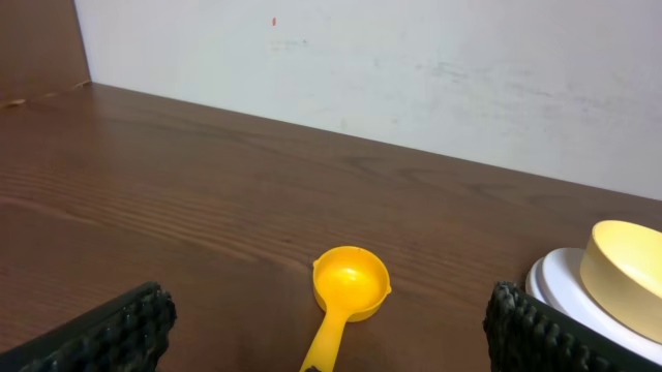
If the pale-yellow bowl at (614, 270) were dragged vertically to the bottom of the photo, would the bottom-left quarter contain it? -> No.
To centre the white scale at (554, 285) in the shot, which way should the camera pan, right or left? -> Right.
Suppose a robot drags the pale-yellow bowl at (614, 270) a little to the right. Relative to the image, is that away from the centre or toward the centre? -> Away from the centre.
